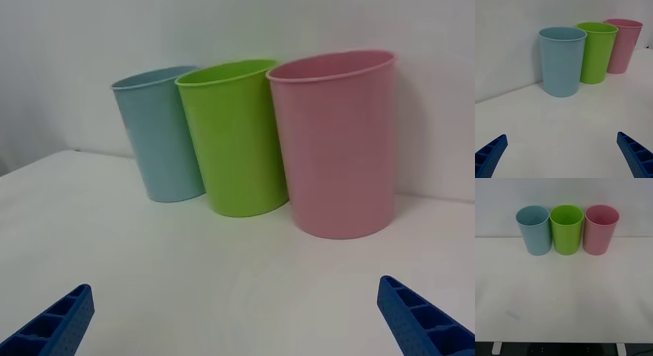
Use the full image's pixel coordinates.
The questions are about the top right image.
1. Who's farther from the camera here, the surface at (494,97) or the light blue bin located at (562,62)?
The surface at (494,97).
2. How much distance separates the camera from the surface at (491,29)? (Unit: centimeters)
44.8 centimeters.
3. Give me the depth of the surface at (486,67). (Unit: centimeters)
49.2 centimeters.
4. Which one is more distant from the lens: the surface at (627,32) or the surface at (546,9)?
The surface at (627,32).
5. Compare the surface at (588,43) with the surface at (503,24): which one is closer to the camera?
The surface at (503,24).
6. Find the distance between the surface at (627,32) and the surface at (546,9). (Unit: centimeters)
34.5 centimeters.
